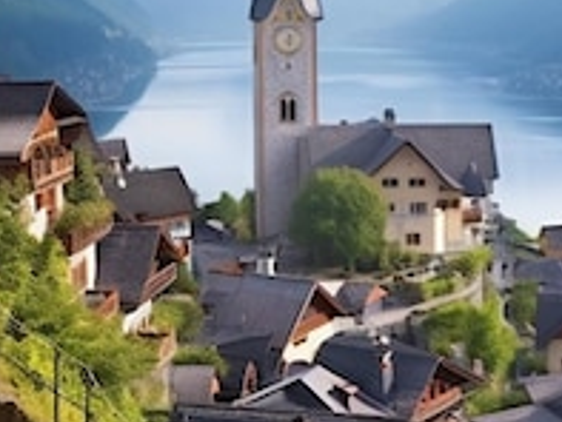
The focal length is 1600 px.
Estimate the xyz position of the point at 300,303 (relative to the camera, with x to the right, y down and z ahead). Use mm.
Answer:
(620, 2930, 50617)

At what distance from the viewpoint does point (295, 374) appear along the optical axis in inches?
1638

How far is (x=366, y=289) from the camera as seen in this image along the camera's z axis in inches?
2381

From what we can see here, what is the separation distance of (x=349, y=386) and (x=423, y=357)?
3.82 metres

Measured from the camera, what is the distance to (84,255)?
32917 mm

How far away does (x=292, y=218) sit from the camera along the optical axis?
67.4 meters

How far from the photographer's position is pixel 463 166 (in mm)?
74221

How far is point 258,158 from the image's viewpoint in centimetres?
7707

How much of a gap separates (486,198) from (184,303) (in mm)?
30901

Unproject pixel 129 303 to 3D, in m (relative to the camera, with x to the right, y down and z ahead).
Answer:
(-3.33, 2.04, 35.13)

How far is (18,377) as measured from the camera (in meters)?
10.3

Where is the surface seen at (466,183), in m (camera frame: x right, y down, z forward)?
(8.35, -1.21, 73.13)

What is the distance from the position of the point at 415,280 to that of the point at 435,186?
7723 mm

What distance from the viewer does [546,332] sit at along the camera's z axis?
63.9 meters

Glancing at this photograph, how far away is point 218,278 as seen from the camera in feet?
181
